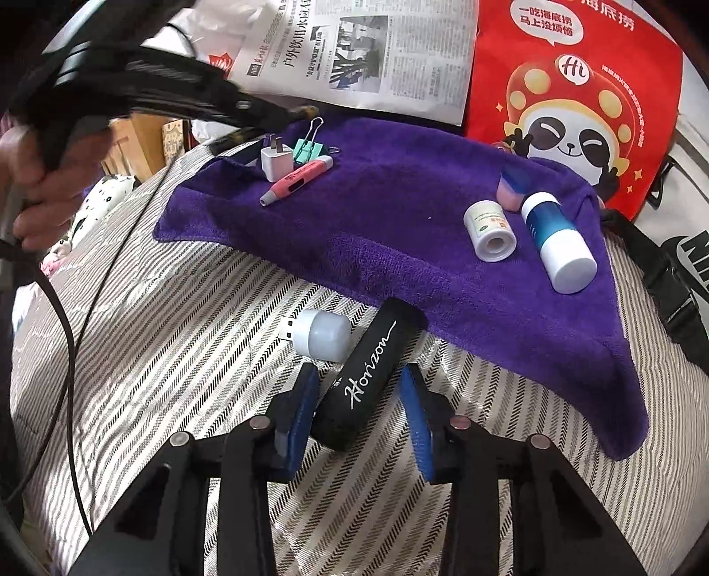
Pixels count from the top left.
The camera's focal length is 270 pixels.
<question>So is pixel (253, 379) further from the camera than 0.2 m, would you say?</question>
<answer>No.</answer>
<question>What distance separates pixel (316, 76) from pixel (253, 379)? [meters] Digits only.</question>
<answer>0.314</answer>
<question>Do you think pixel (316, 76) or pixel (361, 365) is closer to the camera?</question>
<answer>pixel (361, 365)</answer>
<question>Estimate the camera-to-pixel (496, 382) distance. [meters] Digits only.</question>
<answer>0.119</answer>
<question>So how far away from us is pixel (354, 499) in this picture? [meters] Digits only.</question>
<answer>0.091</answer>
